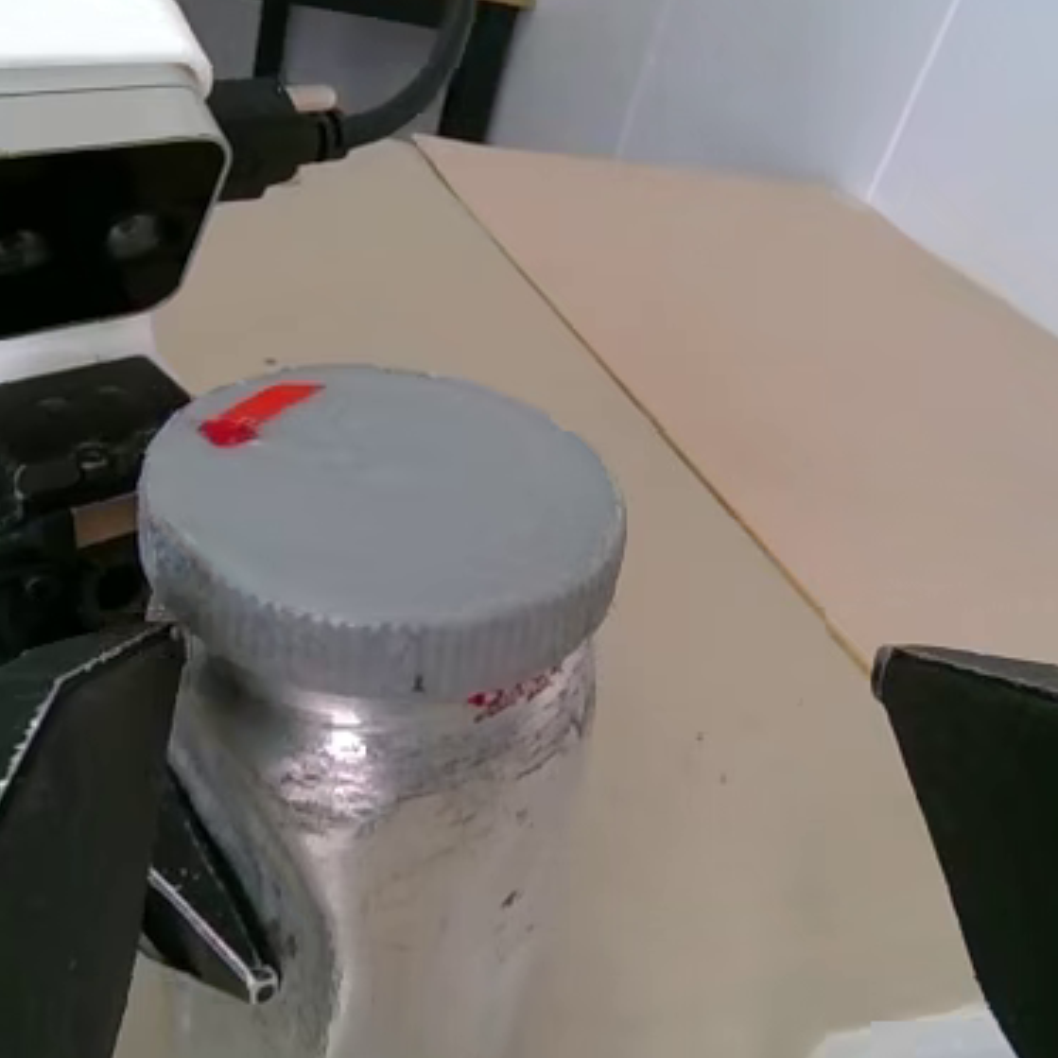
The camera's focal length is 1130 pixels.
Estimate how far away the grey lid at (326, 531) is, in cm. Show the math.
True size ~ 5.0 cm
Edges: (140, 531), (622, 531)
Size in the image = 622 - 140 = 482 px
Depth = focal length * true size / size in the image = 1130 * 5.0 / 482 = 11.7 cm
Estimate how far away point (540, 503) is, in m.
0.122
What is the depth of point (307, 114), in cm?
18.3
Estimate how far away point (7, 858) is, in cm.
6.5
